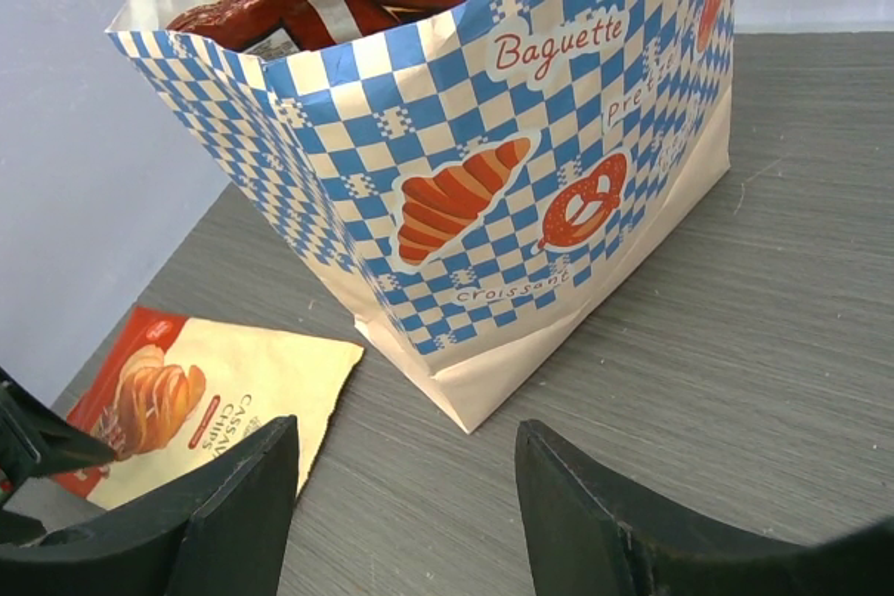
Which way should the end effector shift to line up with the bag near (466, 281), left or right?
Right
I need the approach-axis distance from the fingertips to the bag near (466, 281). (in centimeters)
13.3 centimetres
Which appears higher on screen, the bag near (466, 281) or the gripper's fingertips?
The bag near (466, 281)
